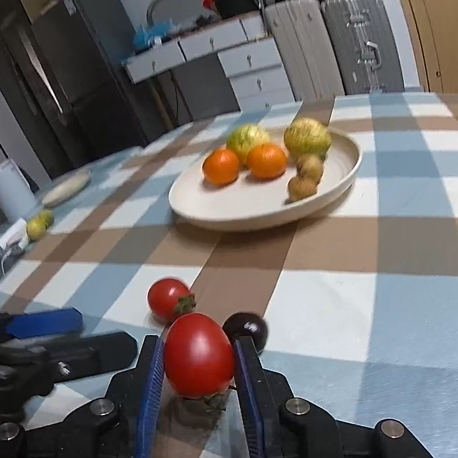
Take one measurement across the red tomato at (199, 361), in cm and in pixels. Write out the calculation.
Actual span ≈ 3.3 cm
Opposite edges: (199, 313), (199, 397)
Span in the image = 397 - 313 = 84 px
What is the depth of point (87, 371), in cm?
12.7
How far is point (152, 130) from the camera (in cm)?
212.3
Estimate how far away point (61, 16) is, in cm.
152.8
